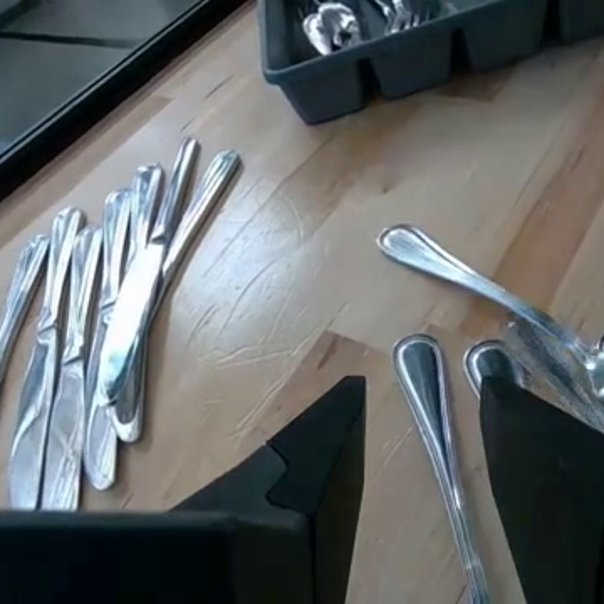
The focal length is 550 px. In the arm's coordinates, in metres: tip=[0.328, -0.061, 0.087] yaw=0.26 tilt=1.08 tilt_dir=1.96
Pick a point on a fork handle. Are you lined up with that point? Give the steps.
Fork handle: at (425, 395)
Where the gripper would land if it went straight down: (469, 545)
Error right in the image ~ -0.011 m
Error up in the image ~ 0.057 m
Image right, in the arm's axes = (cos(yaw), sin(yaw)) = (cos(0.26), sin(0.26)) = (0.966, 0.257)
Image up, in the arm's axes = (-sin(yaw), cos(yaw)) = (-0.257, 0.966)
Move = error right * image right + error up * image up = -0.011 * (0.966, 0.257) + 0.057 * (-0.257, 0.966) = (-0.025, 0.052) m
Goal = tip + move = (0.328, -0.061) + (-0.025, 0.052) = (0.303, -0.009) m
Distance to move = sqrt((-0.025)**2 + 0.052**2) = 0.058 m
Lined up (within 0.02 m)? 0.058 >= 0.02, so no
